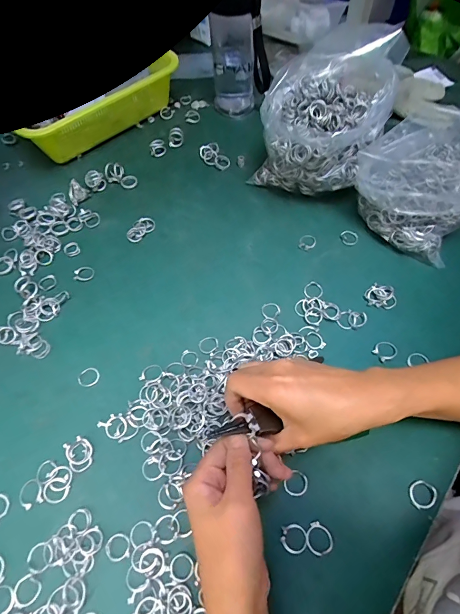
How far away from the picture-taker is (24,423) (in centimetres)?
36.4

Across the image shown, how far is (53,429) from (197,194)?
351 millimetres

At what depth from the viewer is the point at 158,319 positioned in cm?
41.7

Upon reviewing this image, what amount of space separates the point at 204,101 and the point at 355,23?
0.969 feet

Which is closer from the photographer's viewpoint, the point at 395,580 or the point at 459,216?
the point at 395,580

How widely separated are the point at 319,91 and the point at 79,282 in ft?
1.205

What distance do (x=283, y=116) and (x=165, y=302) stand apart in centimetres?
27.0

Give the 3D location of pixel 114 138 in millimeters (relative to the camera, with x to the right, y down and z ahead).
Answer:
(-186, -272, 590)

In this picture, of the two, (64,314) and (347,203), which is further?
(347,203)

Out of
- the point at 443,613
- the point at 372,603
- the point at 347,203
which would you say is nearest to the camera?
the point at 443,613

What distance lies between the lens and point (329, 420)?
25.5cm

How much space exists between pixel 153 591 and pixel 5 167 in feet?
1.906

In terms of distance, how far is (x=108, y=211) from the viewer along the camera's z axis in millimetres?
499

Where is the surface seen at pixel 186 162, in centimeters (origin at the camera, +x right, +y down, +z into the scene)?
(-6.6, -21.9, 55.0)

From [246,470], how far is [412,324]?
0.857ft

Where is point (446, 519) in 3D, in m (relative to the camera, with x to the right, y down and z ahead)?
(0.213, 0.209, 0.338)

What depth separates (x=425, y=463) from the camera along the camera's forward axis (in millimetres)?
322

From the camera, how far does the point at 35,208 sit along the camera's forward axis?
502 millimetres

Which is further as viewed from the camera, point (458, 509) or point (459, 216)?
point (459, 216)

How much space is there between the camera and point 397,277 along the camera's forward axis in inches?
16.65

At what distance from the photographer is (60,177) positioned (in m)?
0.546

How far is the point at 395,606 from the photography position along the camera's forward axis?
10.84 inches

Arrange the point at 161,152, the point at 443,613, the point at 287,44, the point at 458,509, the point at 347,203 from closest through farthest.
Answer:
the point at 443,613 < the point at 458,509 < the point at 347,203 < the point at 161,152 < the point at 287,44
